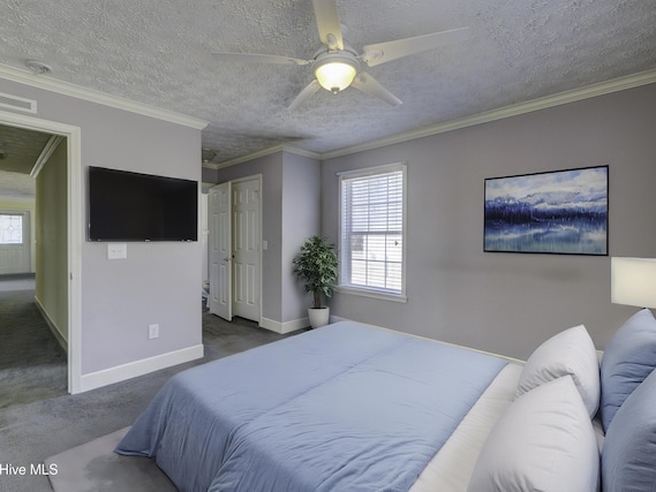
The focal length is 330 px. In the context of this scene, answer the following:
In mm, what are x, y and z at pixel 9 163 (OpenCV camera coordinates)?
(-4882, -1271, 4945)

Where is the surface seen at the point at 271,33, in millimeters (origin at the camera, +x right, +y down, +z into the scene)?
(-343, -1279, 1979)

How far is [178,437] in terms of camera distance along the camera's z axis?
1555mm

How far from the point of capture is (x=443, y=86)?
8.90ft

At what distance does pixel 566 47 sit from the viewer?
7.10 ft

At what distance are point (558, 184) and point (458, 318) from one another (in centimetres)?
157

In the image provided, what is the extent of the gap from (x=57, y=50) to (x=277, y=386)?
2538 mm

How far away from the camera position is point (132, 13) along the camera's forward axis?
70.4 inches

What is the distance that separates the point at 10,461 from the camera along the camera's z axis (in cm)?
185

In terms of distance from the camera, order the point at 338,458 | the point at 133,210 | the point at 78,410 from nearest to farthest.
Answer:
the point at 338,458 → the point at 78,410 → the point at 133,210

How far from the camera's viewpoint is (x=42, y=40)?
202 centimetres

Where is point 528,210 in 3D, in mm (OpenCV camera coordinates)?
(1844, -328, 3070)

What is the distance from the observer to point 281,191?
4.37 meters

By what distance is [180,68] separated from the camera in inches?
93.4

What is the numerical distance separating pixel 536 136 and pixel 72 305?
4.28 metres

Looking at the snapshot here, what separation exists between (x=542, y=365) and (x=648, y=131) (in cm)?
237

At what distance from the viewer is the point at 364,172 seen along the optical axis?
433 cm

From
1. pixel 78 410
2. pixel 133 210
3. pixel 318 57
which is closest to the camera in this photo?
pixel 318 57

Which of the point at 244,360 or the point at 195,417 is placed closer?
the point at 195,417

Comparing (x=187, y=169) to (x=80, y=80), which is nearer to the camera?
(x=80, y=80)

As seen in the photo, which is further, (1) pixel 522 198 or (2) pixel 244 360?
(1) pixel 522 198

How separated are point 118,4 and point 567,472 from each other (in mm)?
2640

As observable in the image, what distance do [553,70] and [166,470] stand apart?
359cm
